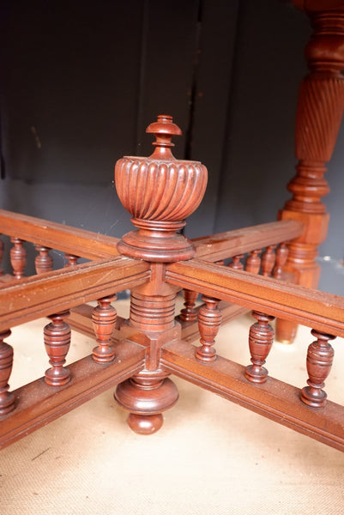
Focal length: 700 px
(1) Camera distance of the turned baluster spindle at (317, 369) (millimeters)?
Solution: 752 millimeters
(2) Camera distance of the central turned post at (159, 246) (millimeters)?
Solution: 813 millimeters
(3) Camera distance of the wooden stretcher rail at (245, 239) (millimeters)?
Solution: 977 millimeters
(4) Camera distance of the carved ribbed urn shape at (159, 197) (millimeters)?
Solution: 781 millimeters
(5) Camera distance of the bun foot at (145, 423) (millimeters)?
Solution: 883 millimeters
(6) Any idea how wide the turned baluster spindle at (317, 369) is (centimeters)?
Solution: 2.4 centimeters
